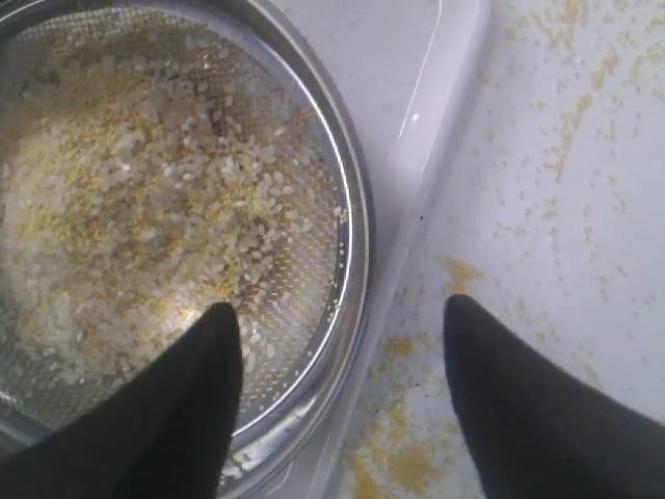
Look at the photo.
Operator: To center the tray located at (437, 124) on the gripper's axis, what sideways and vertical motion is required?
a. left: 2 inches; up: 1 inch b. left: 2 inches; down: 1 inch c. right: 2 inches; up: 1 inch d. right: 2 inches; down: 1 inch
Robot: c
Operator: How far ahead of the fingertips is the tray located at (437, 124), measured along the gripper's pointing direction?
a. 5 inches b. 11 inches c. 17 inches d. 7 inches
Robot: a
